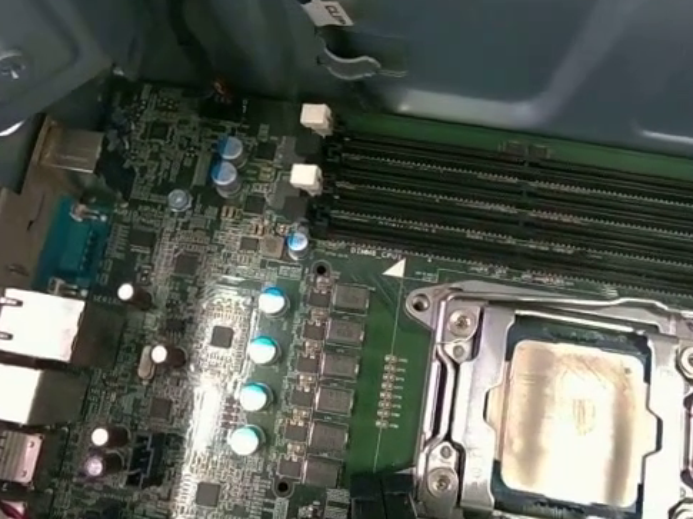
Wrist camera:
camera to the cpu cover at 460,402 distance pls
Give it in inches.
6.4
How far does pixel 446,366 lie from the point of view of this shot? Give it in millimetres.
167
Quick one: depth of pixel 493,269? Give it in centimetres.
17.8
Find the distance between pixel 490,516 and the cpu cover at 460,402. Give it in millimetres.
33
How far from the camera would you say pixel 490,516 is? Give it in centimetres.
15.7
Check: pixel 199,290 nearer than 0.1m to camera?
No.
